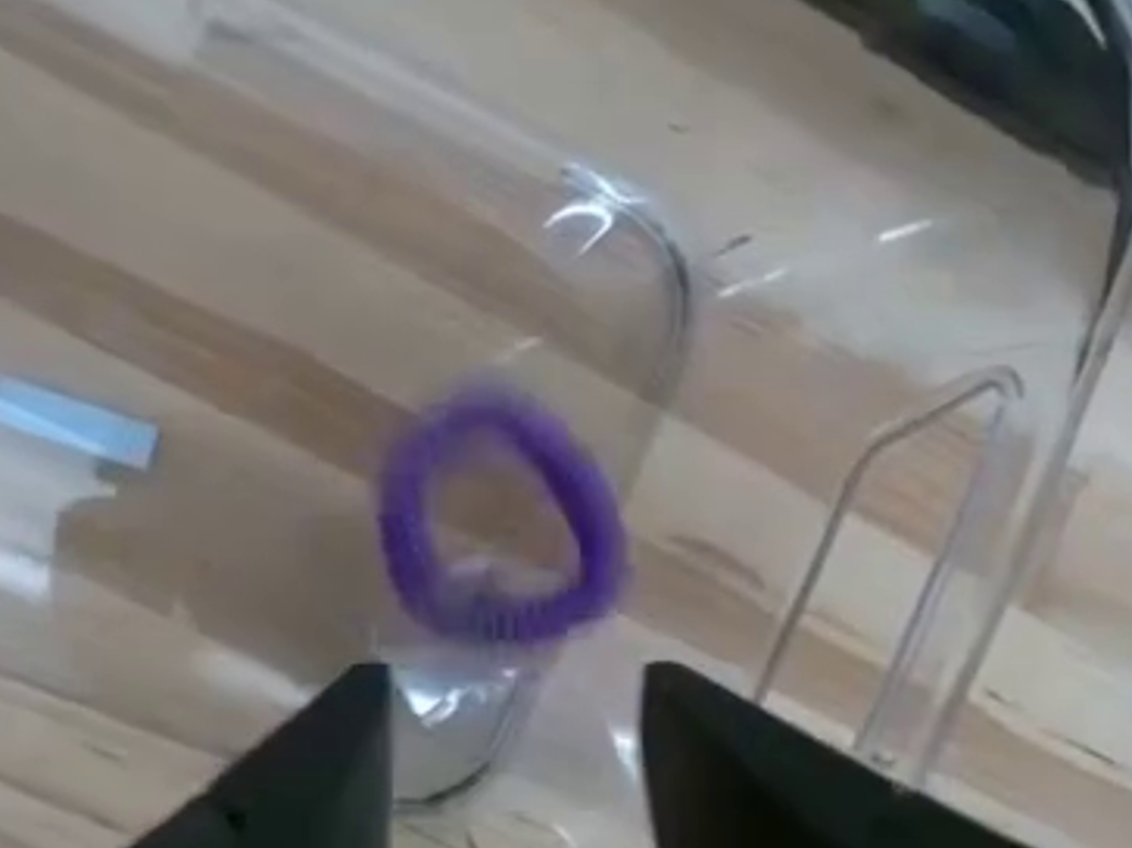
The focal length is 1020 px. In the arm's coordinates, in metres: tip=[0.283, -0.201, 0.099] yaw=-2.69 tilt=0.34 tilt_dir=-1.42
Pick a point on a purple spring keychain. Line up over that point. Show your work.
Purple spring keychain: pixel (469, 615)
Spot straight below the gripper: (426, 599)
Offset right in the image ≈ 0.009 m
Offset up in the image ≈ -0.003 m
Image right, in the arm's axes = (cos(yaw), sin(yaw)) = (cos(-2.69), sin(-2.69)) = (-0.900, -0.436)
Image up, in the arm's axes = (-sin(yaw), cos(yaw)) = (0.436, -0.900)
Move = offset right * image right + offset up * image up = 0.009 * (-0.900, -0.436) + (-0.003) * (0.436, -0.900) = (-0.009, -0.001) m
New position = tip + move = (0.283, -0.201) + (-0.009, -0.001) = (0.274, -0.202) m
Distance to move = sqrt((-0.009)^2 + (-0.001)^2) = 0.009 m
Lined up before the move (within 0.02 m)? 0.009 < 0.02, so yes
